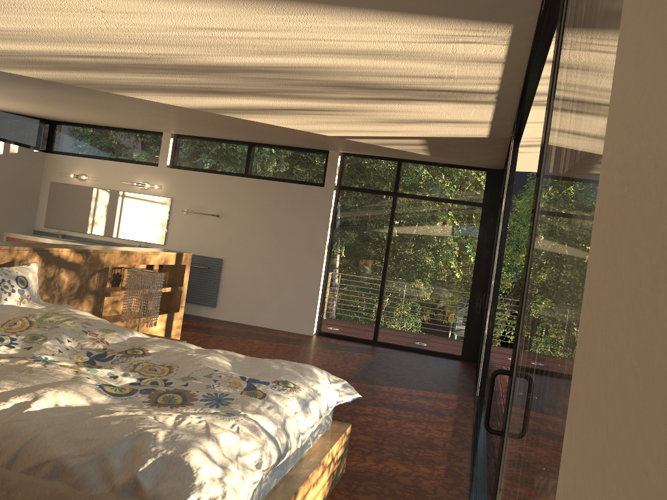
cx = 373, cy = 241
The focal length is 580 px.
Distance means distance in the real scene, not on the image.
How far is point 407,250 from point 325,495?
491 cm

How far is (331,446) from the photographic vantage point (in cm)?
282

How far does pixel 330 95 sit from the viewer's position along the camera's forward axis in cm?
404

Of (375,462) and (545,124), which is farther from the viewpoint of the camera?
(375,462)

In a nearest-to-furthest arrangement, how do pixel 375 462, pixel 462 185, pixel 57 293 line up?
pixel 375 462
pixel 57 293
pixel 462 185

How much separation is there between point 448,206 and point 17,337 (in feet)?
18.3

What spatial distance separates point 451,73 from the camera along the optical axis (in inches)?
142

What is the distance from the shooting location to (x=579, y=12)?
1088 mm

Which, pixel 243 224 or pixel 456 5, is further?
pixel 243 224

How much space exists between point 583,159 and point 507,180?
15.8 feet

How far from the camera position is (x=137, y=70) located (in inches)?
137

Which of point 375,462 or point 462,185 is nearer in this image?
point 375,462

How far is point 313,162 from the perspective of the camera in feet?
25.6

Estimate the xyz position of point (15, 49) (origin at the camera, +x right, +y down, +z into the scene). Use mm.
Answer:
(-1939, -1039, 3121)

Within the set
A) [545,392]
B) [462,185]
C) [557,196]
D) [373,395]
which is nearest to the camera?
[545,392]

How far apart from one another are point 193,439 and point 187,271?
3.88 metres

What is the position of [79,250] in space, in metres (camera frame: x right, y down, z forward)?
(-2.02, 0.07, 3.95)

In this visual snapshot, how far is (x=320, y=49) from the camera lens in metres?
3.18

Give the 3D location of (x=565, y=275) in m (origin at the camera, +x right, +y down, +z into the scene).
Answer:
(0.27, 0.05, 0.80)

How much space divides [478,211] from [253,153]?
10.4 ft

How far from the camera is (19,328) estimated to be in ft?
8.95

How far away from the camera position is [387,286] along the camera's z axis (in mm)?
7573

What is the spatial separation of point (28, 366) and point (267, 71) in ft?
7.00
